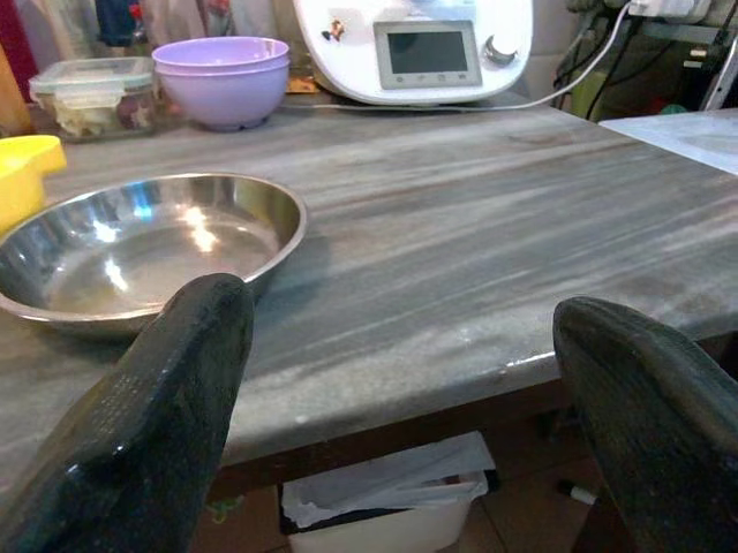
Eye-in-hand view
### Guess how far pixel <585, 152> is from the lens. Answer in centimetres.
44.5 cm

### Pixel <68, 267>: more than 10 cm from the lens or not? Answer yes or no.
yes

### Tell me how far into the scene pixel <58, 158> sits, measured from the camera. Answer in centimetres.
28.6 cm

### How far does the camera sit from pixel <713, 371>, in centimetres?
6.7 cm

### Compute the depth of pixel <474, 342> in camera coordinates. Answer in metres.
0.221 m

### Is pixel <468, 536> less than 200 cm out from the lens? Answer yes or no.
yes

